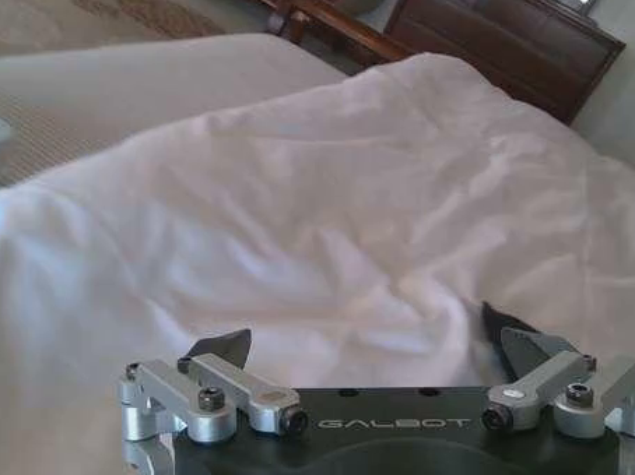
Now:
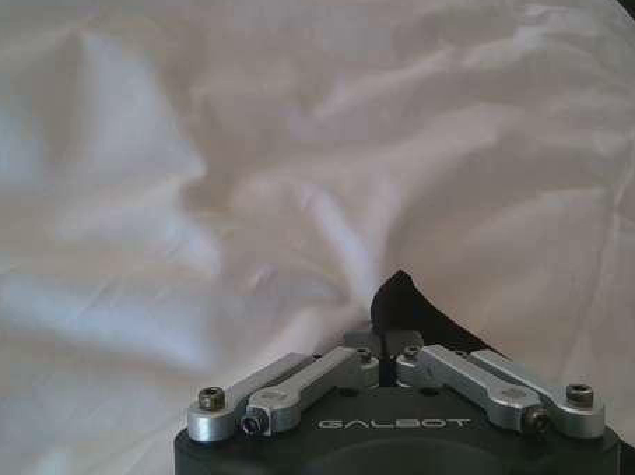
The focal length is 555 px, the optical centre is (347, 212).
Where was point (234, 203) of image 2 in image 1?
[404, 292]
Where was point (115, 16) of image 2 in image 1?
[318, 215]
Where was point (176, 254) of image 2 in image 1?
[397, 315]
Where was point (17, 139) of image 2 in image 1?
[316, 279]
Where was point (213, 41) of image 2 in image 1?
[354, 216]
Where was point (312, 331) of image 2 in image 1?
[463, 337]
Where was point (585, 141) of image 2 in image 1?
[556, 226]
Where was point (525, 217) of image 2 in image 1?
[534, 278]
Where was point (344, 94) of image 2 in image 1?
[419, 229]
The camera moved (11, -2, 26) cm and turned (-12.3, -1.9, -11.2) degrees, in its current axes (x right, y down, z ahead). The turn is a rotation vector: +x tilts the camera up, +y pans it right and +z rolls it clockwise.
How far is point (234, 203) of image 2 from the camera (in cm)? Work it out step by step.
In image 1: (404, 292)
Lens distortion: small
Corrected for the turn = (404, 292) rotated by (12.3, 1.9, 11.2) degrees = (417, 184)
Parallax in x = 417 − 234 = 183 px
Pixels from centre = 417 − 347 = 70 px
Depth = (focal length × move right − pixels from centre × move ahead) / parallax = (555 × 11 − 70 × 26) / 183 = (6105 − 1820) / 183 = 4285 / 183 = 23.4 cm
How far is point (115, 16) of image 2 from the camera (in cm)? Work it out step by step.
In image 1: (318, 215)
Lens distortion: small
Corrected for the turn = (318, 215) rotated by (12.3, 1.9, 11.2) degrees = (348, 91)
Parallax in x = 348 − 115 = 233 px
Pixels from centre = 348 − 347 = 1 px
Depth = (focal length × move right − pixels from centre × move ahead) / parallax = (555 × 11 − 1 × 26) / 233 = (6105 − 26) / 233 = 6079 / 233 = 26.1 cm
